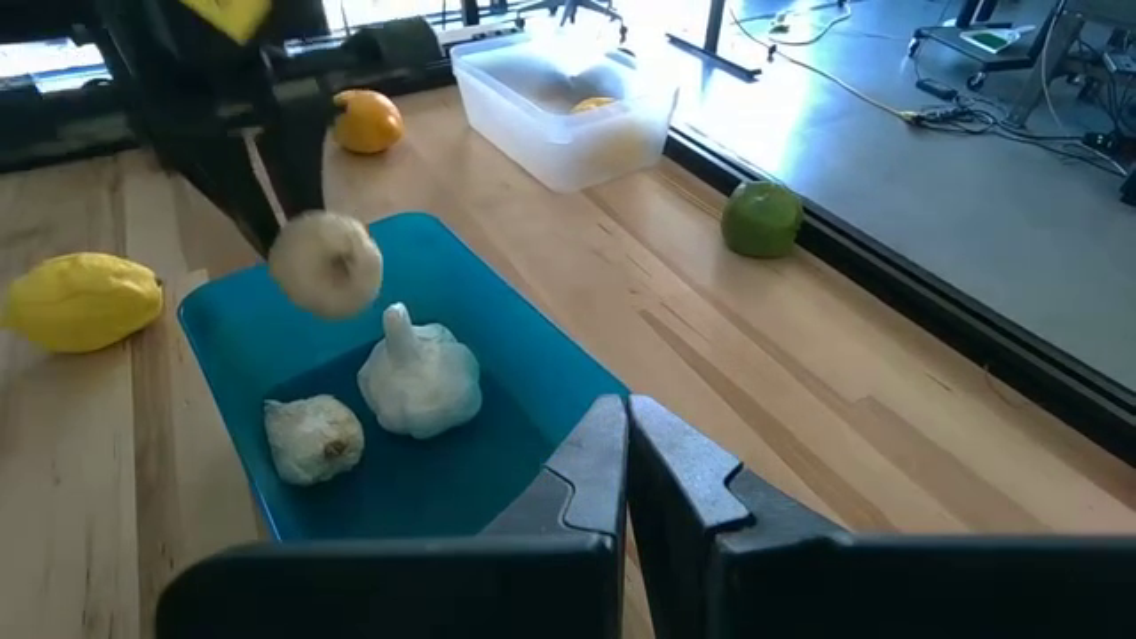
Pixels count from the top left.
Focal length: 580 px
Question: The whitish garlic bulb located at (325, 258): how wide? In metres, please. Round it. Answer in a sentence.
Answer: From the image, the width of the whitish garlic bulb located at (325, 258) is estimated at 0.04 m.

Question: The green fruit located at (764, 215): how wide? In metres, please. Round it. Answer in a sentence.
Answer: From the image, the width of the green fruit located at (764, 215) is estimated at 0.05 m.

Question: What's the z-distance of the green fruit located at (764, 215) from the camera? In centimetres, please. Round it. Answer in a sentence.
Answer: Looking through the camera, the green fruit located at (764, 215) is about 37 cm away.

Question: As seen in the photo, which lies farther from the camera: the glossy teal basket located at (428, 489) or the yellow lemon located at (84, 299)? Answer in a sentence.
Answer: Measured from the camera, the farther of the glossy teal basket located at (428, 489) and the yellow lemon located at (84, 299) is the yellow lemon.

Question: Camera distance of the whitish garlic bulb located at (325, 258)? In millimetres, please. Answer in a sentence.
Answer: The z-distance from the camera to the whitish garlic bulb located at (325, 258) is 216 mm.

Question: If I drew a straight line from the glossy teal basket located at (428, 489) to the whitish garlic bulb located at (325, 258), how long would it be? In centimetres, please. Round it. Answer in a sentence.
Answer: Going straight from the glossy teal basket located at (428, 489) to the whitish garlic bulb located at (325, 258) covers 11 cm.

